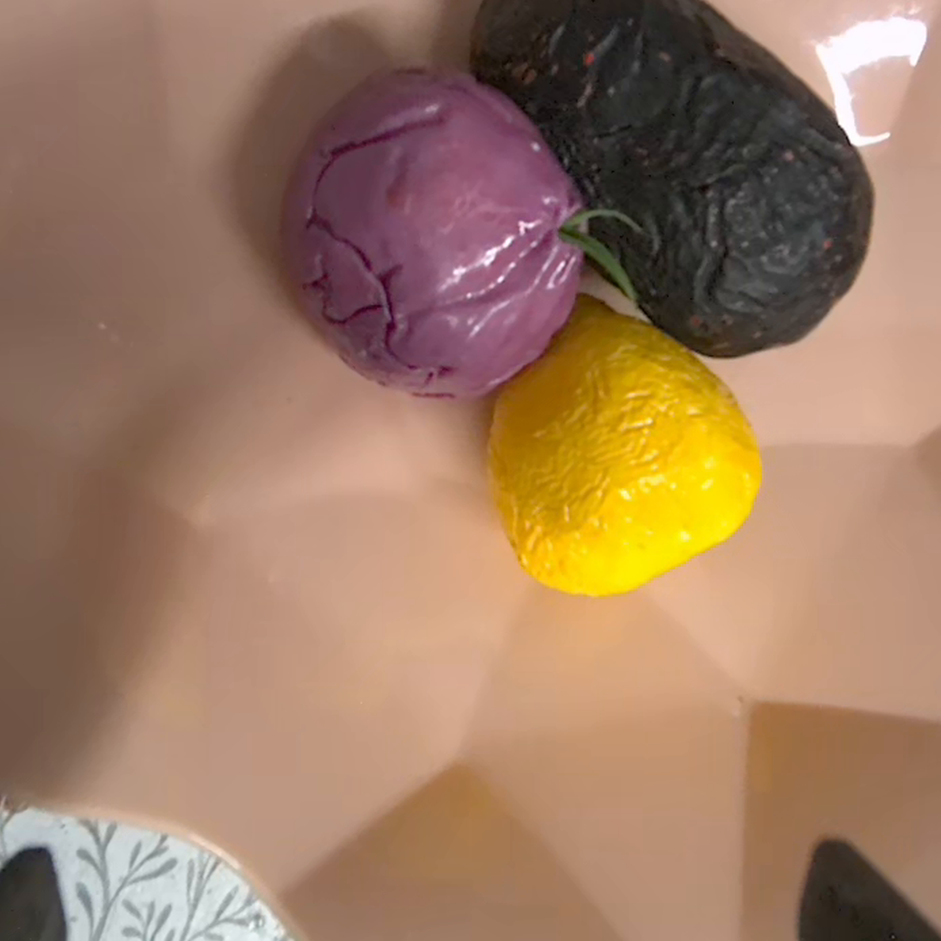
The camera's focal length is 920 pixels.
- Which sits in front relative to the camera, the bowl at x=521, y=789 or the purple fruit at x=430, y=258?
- The purple fruit.
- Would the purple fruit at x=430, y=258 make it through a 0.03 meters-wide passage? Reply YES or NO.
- NO.
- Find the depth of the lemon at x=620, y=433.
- Roughly 16.6 centimeters.
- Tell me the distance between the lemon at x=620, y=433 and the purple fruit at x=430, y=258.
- Roughly 4.6 centimeters.
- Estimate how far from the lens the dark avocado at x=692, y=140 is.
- Roughly 16.7 centimeters.
